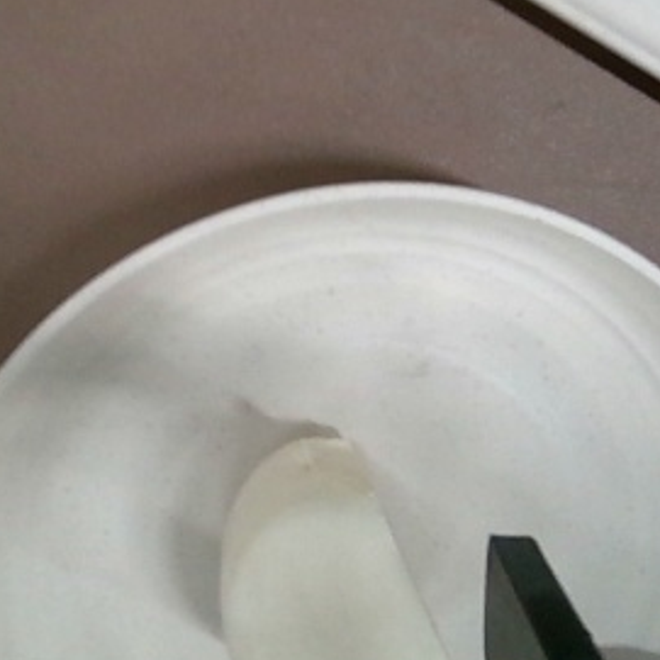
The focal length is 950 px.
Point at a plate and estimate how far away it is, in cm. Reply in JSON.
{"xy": [91, 371], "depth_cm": 19.6}
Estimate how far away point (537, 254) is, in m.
0.201
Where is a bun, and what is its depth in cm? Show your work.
Location: (332, 602)
Edges: (228, 646), (408, 571)
Span in the image = √((408 − 228)² + (646 − 571)²) = 195 px
Real span ≈ 3.7 cm
Distance from the camera = focal length × real span ÷ span in the image = 950 × 3.7 ÷ 195 = 18.0 cm
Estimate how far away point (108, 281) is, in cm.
18.2
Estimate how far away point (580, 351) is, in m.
0.212
